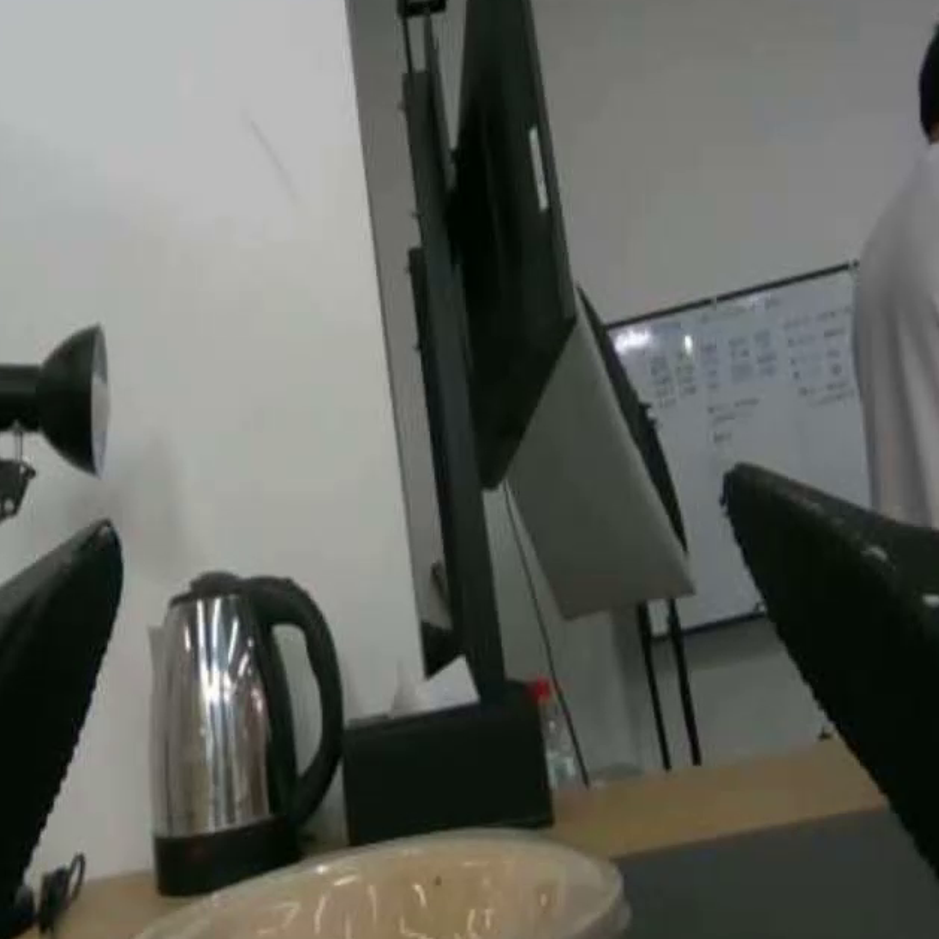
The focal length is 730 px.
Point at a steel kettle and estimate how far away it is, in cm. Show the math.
Location: (232, 796)
Opposite edges: (151, 734), (341, 734)
Apparent size = 341 - 151 = 190 px
Real size ≈ 19.4 cm
Distance from the camera = focal length × real size / apparent size = 730 × 19.4 / 190 = 74.5 cm
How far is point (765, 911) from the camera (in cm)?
41.4
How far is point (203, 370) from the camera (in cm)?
90.7
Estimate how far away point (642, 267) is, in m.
2.851
